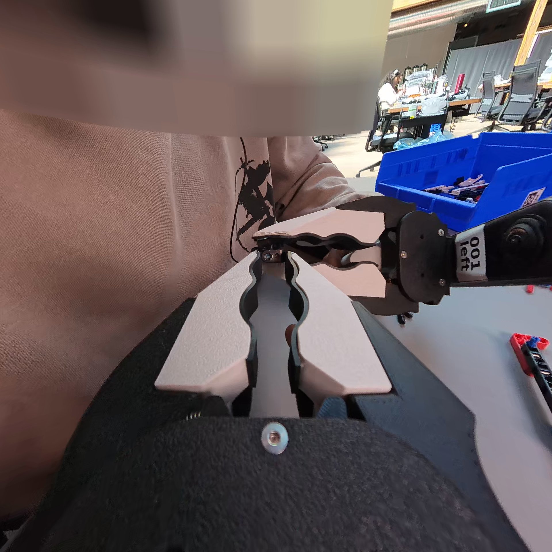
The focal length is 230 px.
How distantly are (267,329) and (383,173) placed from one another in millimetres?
422

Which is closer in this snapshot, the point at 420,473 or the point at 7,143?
the point at 420,473

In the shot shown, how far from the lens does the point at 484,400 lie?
0.176 metres

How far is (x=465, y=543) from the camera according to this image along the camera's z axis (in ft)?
0.122

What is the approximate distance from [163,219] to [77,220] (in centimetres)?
6.1

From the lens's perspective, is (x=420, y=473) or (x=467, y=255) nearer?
(x=420, y=473)

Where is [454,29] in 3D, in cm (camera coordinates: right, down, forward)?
(384.3, -530.5, 499.0)

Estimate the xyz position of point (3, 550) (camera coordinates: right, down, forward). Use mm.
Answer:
(-155, 156, 132)

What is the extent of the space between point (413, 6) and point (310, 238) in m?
7.981

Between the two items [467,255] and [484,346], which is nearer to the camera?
[467,255]

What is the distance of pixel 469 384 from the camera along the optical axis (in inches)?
7.35

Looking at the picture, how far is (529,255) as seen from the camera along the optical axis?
12.6 cm

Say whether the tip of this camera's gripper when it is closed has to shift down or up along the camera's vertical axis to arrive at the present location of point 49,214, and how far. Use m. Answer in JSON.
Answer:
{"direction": "up", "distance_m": 0.023}

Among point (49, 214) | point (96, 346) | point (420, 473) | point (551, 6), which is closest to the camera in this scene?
point (420, 473)

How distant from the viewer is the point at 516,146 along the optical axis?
48.4 centimetres

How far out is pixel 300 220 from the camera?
164 millimetres

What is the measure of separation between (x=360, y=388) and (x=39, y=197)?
196 mm

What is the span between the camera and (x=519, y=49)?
462.4cm

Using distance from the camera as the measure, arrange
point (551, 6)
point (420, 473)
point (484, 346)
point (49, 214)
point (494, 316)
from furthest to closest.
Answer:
point (551, 6)
point (494, 316)
point (484, 346)
point (49, 214)
point (420, 473)

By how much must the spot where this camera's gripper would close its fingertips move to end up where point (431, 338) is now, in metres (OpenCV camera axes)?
(0.152, 0.075, 0.073)

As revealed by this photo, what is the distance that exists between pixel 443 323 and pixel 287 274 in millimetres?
205

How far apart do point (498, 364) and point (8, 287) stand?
1.167ft

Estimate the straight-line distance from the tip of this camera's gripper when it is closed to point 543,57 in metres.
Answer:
8.054

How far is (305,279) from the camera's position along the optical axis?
10.8 centimetres

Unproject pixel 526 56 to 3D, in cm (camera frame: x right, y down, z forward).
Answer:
(496.4, -434.3, 458.9)

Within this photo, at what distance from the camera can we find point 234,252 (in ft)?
0.951

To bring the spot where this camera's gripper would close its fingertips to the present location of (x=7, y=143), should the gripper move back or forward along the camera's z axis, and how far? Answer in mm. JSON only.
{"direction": "back", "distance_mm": 33}
